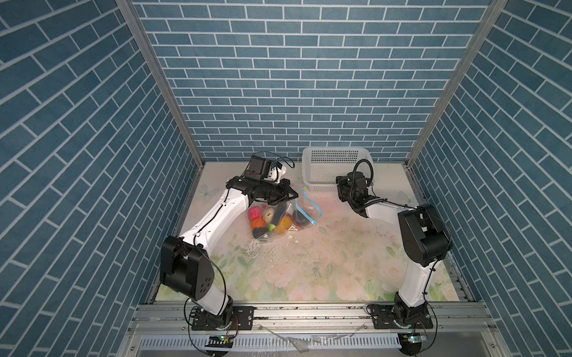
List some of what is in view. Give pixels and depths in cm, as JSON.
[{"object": "aluminium front rail", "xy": [147, 318], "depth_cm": 76.1}]
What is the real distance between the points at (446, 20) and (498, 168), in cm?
53.6
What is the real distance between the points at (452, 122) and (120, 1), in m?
1.288
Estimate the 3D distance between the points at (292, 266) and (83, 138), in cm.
76.4
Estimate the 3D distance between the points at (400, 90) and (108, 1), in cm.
108.6
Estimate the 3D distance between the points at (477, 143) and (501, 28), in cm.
37.5
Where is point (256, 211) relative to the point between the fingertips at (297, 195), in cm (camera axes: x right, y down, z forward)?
-17.9, 7.9, 15.0
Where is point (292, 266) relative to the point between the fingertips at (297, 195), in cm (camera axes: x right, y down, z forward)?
-1.9, 28.7, 6.3
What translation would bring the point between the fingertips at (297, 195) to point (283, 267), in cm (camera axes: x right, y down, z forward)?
-5.5, 29.0, 5.7
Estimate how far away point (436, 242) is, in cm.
52.2
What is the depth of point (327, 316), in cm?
76.7
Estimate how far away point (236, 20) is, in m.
0.751
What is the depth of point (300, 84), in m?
0.923
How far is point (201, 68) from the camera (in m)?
0.882
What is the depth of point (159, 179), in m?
0.899
